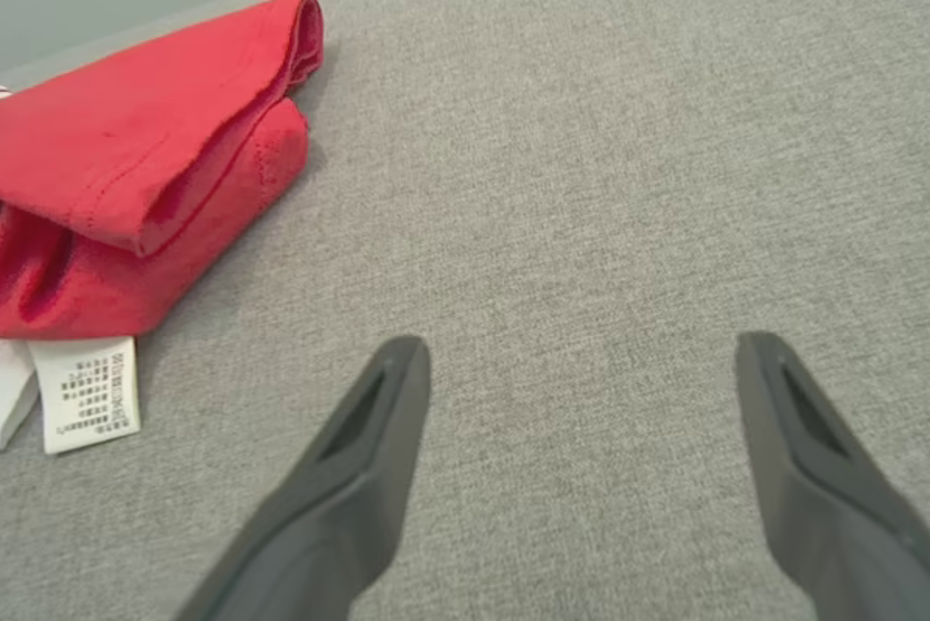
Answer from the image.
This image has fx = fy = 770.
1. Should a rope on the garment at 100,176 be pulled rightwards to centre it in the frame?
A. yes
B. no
A
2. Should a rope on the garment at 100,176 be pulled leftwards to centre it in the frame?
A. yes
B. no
B
